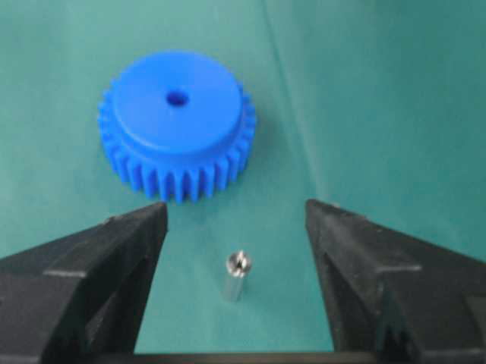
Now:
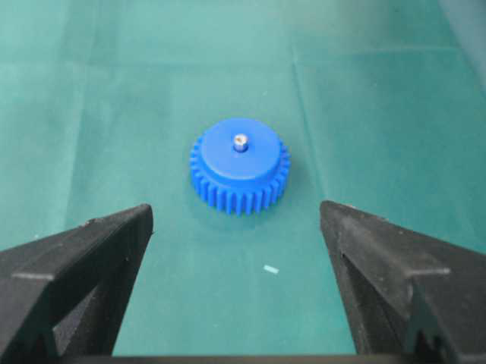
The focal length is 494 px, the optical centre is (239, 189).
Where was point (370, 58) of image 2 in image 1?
out of view
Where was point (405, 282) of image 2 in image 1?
on the gripper
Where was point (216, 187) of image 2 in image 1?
[139, 165]
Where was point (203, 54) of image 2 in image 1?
out of view
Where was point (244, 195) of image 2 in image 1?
[186, 175]
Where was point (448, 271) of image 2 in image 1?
on the gripper
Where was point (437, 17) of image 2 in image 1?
out of view
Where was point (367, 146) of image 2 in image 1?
[365, 89]
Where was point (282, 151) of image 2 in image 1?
[243, 102]
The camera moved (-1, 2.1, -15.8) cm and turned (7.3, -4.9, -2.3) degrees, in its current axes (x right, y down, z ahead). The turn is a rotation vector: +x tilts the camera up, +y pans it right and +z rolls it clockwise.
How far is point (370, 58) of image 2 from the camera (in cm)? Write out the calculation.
In image 1: out of view, so can't triangulate
Depth ≈ 58.2 cm
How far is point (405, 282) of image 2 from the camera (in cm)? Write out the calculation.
In image 1: it moves with the camera, so can't triangulate
Depth ≈ 9.8 cm
